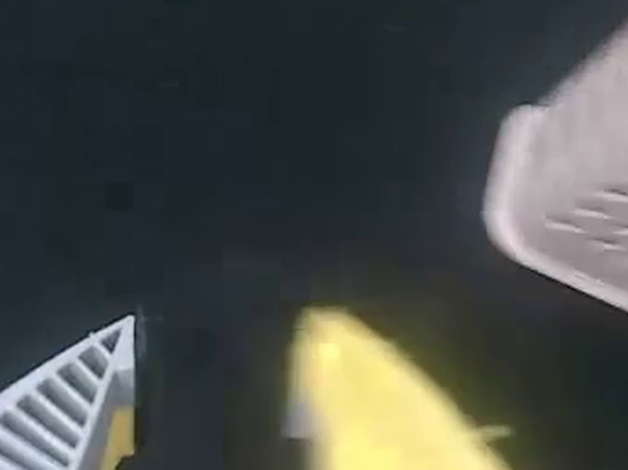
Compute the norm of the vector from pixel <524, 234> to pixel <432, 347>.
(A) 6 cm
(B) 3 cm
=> (A) 6 cm
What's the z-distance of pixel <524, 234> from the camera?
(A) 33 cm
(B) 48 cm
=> (A) 33 cm
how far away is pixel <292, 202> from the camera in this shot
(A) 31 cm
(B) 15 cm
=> (A) 31 cm
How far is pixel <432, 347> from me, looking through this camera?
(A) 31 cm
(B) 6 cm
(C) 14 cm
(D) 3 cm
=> (A) 31 cm
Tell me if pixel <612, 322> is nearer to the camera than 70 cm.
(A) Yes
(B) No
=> (A) Yes
